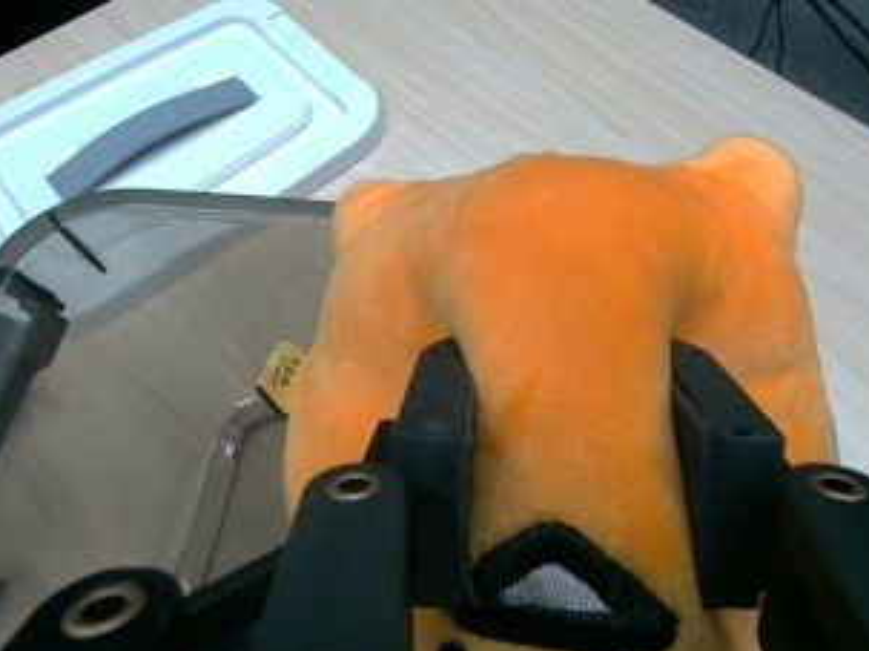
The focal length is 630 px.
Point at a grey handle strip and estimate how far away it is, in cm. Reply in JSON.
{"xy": [205, 104], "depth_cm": 37.5}
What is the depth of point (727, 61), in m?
0.421
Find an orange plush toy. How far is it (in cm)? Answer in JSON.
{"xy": [560, 259], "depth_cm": 8.8}
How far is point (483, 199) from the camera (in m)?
0.095
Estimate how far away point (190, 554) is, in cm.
27.4
